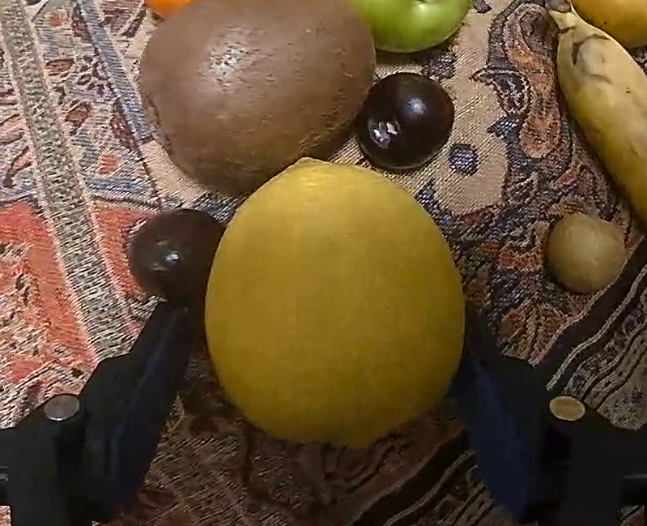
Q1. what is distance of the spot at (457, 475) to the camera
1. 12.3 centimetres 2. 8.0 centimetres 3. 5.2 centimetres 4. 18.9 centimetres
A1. 1. 12.3 centimetres

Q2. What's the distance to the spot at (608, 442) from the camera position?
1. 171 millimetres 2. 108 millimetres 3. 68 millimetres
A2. 3. 68 millimetres

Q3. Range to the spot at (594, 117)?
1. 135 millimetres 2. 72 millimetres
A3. 1. 135 millimetres

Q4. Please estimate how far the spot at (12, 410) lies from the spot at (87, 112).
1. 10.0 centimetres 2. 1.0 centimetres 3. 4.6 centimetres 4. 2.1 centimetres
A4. 1. 10.0 centimetres

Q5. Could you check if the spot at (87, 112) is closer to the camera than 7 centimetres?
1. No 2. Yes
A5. 1. No

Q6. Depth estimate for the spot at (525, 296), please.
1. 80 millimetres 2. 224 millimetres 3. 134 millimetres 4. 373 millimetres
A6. 3. 134 millimetres

